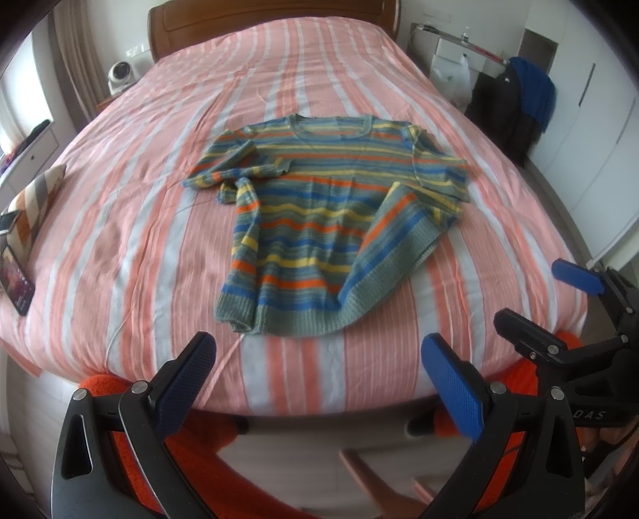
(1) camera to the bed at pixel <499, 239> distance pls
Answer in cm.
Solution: About 31.1 cm.
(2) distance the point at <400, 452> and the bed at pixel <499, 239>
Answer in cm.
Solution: 65.8 cm
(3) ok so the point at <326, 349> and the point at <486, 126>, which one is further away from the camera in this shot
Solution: The point at <486, 126> lies farther out.
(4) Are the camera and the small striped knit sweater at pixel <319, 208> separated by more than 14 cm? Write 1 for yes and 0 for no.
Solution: 1
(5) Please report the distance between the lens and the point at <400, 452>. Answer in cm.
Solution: Estimated at 55.1 cm.
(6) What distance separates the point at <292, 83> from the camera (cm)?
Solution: 60.6 cm.
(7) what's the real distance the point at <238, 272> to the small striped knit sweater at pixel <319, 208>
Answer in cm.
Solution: Approximately 13.0 cm.
